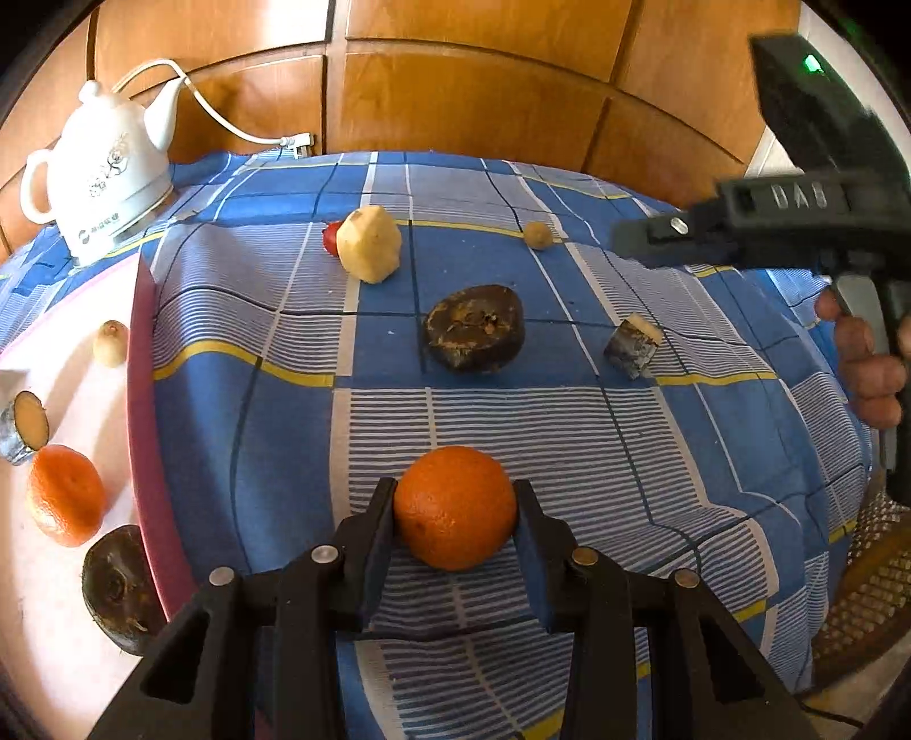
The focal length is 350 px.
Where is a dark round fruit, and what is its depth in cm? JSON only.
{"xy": [476, 330], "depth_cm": 15.0}
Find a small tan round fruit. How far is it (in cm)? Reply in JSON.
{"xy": [536, 232], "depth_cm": 24.7}
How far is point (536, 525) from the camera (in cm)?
8.9
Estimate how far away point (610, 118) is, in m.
0.360
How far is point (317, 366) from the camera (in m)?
0.154
